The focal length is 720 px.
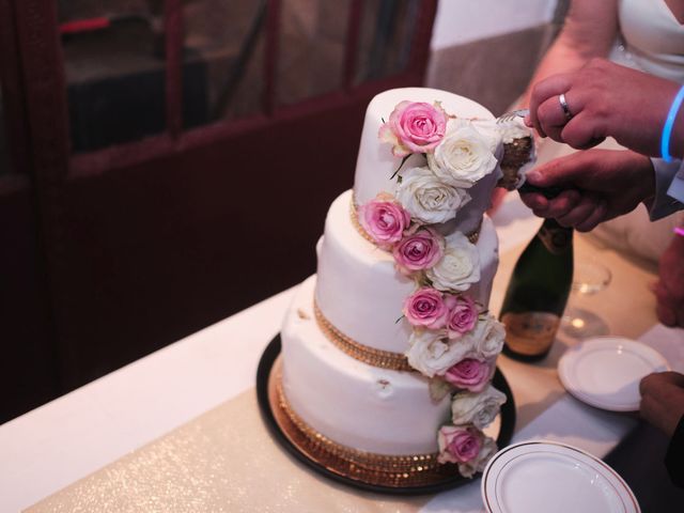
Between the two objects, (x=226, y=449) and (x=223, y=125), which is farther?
(x=223, y=125)

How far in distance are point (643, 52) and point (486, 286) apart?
3.10 feet

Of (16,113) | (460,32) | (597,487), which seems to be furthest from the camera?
(460,32)

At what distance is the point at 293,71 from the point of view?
267 centimetres

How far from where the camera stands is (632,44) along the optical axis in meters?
1.71

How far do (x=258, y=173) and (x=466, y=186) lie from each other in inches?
60.0

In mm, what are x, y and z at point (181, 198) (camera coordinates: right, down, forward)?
(-491, -178, 2207)

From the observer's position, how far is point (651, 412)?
1201 millimetres

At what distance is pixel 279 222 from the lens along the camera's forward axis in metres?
2.56

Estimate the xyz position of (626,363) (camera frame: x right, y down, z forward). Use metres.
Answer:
(0.55, 0.21, 1.39)

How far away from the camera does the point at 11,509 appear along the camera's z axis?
1.03 metres

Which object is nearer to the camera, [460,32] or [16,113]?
[16,113]

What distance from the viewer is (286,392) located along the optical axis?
1.22 m

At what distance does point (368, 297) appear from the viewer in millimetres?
1046

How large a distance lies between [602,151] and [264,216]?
1.40 metres

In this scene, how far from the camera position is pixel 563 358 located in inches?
54.7

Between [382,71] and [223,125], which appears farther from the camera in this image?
[382,71]

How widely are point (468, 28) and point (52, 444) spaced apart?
2152 mm

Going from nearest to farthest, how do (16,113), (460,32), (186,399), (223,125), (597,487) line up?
(597,487) → (186,399) → (16,113) → (223,125) → (460,32)

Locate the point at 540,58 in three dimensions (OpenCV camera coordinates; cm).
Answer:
(84, -84, 308)

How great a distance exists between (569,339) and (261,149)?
4.10 feet

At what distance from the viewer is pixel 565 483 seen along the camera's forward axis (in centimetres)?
105

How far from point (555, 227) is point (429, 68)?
59.4 inches
